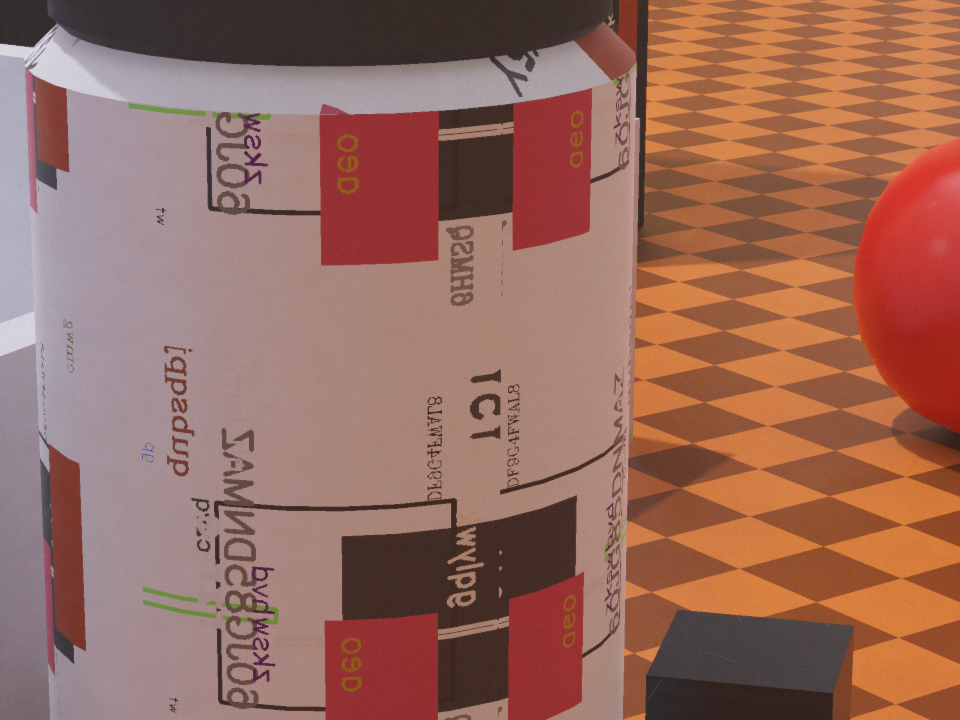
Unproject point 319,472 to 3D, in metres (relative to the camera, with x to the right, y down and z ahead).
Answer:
(-0.021, 0.015, 0.378)

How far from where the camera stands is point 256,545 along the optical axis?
0.382m

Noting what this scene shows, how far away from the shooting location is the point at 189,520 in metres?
0.384

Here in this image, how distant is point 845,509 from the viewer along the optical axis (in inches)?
24.03

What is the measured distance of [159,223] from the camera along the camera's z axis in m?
0.375

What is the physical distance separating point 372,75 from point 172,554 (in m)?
0.071

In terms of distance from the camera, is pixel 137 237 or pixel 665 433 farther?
pixel 665 433

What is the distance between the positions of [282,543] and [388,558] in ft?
0.047

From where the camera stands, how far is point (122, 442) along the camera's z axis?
38.7cm

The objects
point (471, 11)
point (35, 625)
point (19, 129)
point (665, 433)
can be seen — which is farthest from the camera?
point (19, 129)

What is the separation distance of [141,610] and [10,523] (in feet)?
0.237

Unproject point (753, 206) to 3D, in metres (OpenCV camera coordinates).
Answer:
(0.084, -0.047, 0.882)

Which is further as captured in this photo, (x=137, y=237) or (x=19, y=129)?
(x=19, y=129)

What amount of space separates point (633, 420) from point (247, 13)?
0.317m

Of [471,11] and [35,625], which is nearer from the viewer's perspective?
[471,11]

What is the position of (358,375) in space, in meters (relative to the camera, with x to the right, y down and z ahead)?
(-0.016, 0.002, 0.375)

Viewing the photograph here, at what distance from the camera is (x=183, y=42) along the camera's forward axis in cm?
37.0

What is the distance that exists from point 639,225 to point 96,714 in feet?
1.526

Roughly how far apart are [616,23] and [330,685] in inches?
17.58

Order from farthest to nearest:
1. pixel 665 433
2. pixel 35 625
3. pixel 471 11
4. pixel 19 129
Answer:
pixel 19 129 → pixel 665 433 → pixel 35 625 → pixel 471 11

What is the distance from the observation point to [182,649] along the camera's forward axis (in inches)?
15.35

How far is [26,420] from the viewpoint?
0.458 m

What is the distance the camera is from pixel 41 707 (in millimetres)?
472
